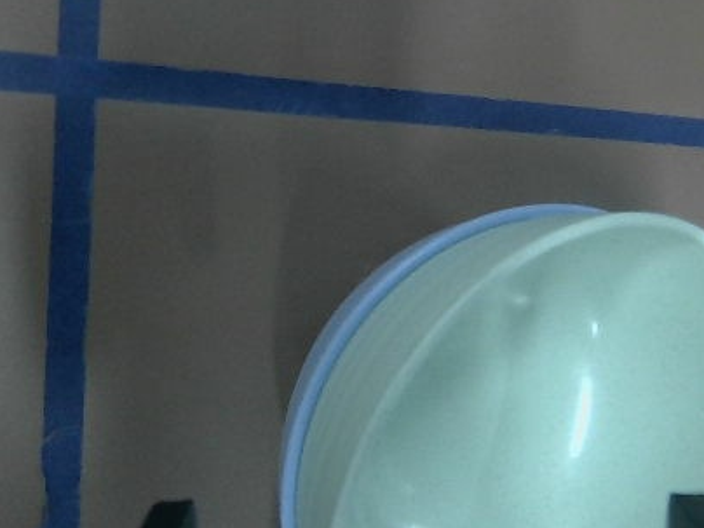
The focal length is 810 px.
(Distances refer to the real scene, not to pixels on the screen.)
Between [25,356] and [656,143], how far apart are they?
206 mm

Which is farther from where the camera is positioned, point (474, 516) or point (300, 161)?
point (474, 516)

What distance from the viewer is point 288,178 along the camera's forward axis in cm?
22.8

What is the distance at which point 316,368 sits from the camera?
19.0 cm

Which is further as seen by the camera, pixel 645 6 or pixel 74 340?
pixel 645 6

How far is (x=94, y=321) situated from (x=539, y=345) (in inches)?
4.98

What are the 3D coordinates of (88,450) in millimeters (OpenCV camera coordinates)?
(-71, 50, 220)

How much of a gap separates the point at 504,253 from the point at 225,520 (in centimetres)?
11.6

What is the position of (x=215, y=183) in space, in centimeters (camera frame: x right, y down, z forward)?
(-3.8, -2.2, 22.2)

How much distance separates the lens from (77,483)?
0.723ft

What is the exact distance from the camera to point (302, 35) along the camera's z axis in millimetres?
225

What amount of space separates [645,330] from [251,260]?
0.11m

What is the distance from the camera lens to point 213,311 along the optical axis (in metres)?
0.23

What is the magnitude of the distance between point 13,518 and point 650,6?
246 mm

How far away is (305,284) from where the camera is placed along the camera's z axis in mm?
233

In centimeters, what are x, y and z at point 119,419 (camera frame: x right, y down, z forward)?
(-6.3, 4.2, 22.1)

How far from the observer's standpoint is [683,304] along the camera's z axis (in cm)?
21.4

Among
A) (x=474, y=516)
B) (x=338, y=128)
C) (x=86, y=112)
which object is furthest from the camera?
(x=474, y=516)

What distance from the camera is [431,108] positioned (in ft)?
0.79

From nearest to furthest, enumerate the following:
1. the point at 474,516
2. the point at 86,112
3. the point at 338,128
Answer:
the point at 86,112 → the point at 338,128 → the point at 474,516

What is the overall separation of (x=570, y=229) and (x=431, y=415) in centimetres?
8.3

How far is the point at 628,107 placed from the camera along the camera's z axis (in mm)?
264

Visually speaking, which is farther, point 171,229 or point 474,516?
point 474,516
